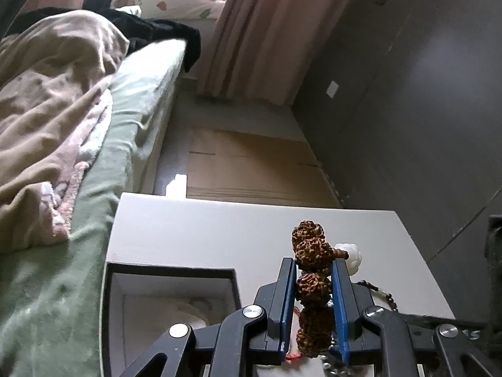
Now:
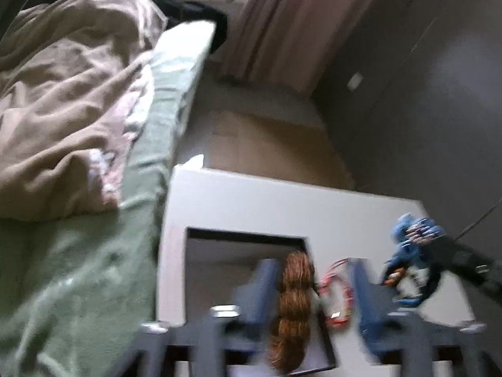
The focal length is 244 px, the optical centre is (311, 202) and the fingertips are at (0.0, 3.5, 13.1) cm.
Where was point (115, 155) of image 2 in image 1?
[67, 186]
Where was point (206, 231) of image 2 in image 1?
[129, 266]
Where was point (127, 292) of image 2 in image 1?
[74, 323]
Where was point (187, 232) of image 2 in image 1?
[109, 267]
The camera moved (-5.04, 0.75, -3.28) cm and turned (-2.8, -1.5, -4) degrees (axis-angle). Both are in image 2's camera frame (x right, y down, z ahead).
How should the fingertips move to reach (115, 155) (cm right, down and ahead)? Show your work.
Same point in image 1: (67, 186)
Lens distortion: too large to triangulate
Estimated depth ≈ 21.5 cm
Right of the camera ≈ -23.3 cm
Down from the camera ≈ -5.6 cm
Offset = (right, down, depth) - fingertips = (-23.3, -5.6, 21.5) - (0.0, 3.5, 13.1) = (-23.3, -9.1, 8.4) cm
Between the fingers? no
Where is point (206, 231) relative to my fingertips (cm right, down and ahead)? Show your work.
Same point in image 1: (129, 266)
Lens distortion: too large to triangulate
Estimated depth ≈ 17.1 cm
Right of the camera ≈ -8.0 cm
Down from the camera ≈ 2.2 cm
Offset = (right, down, depth) - fingertips = (-8.0, 2.2, 17.1) - (0.0, 3.5, 13.1) = (-8.0, -1.3, 4.0) cm
Between the fingers? no
